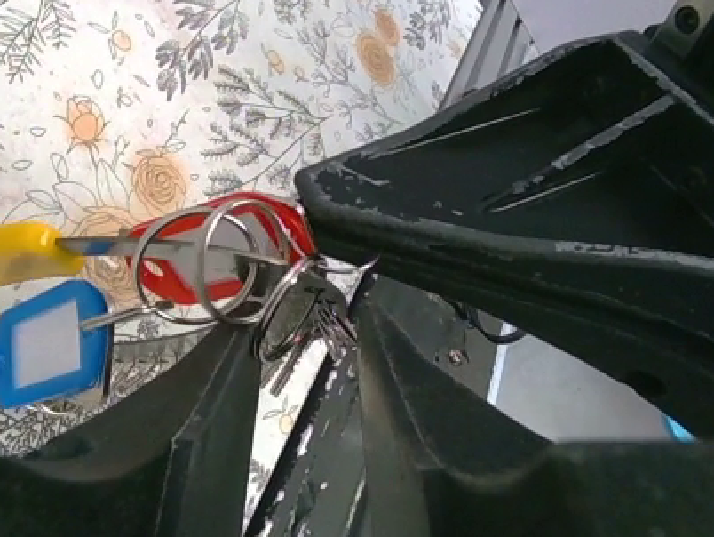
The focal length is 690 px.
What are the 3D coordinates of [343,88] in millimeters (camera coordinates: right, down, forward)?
(-8, -108, 409)

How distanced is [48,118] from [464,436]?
0.719 feet

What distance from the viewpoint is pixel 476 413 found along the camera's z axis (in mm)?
88

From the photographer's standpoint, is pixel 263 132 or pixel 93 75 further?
pixel 263 132

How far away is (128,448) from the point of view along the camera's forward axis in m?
0.07

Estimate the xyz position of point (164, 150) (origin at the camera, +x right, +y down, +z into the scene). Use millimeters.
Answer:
(-81, -50, 285)

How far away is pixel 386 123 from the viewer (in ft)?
1.43

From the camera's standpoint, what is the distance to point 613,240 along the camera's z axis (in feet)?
0.45

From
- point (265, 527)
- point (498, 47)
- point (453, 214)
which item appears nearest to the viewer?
point (453, 214)

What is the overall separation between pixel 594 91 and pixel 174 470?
0.13 m

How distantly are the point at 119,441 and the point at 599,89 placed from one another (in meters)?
0.13

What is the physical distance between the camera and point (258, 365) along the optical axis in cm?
13.5

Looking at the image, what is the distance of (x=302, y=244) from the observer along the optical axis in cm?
14.1

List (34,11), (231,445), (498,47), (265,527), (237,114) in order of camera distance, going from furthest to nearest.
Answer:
1. (498,47)
2. (237,114)
3. (265,527)
4. (34,11)
5. (231,445)

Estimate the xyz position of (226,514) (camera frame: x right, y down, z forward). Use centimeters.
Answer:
(-1.8, 3.3, 9.4)

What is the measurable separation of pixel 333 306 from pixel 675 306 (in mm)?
66

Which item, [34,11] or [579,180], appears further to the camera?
[34,11]

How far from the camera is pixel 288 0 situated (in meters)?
0.39

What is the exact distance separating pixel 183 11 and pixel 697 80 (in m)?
0.24

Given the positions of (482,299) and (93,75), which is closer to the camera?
(482,299)

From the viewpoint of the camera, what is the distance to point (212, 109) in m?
0.31

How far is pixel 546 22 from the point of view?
27.69 inches

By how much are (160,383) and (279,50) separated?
302 millimetres
